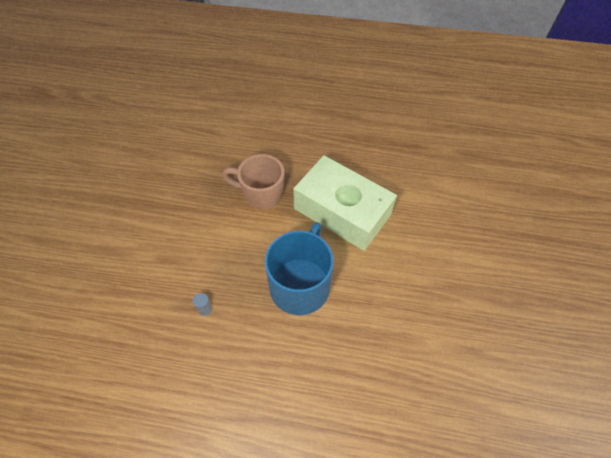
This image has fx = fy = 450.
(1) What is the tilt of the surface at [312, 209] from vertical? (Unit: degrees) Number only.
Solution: 0
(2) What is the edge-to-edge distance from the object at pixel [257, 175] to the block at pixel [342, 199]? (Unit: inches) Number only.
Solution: 0.9
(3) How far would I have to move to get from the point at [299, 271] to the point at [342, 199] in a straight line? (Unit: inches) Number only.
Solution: 5.2
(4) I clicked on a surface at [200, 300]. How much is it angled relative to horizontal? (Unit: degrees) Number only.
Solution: 1
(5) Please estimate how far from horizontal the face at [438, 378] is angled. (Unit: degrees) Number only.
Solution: 0
